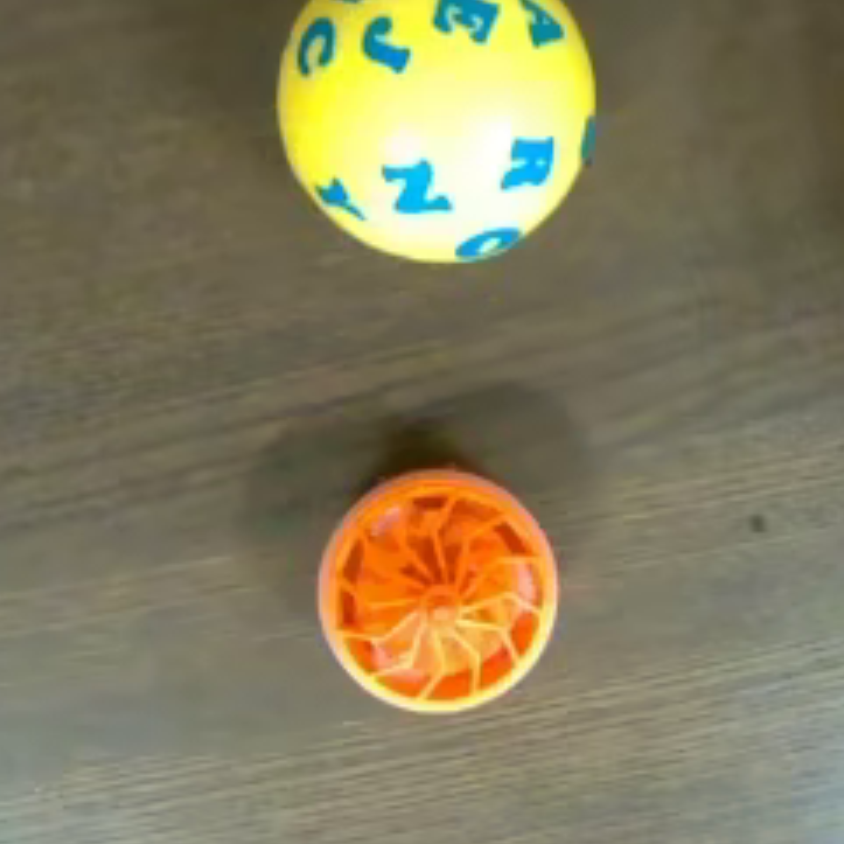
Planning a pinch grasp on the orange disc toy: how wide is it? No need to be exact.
Looks like 5 centimetres.
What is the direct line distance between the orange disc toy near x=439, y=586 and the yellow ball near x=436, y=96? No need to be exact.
Around 10 centimetres.
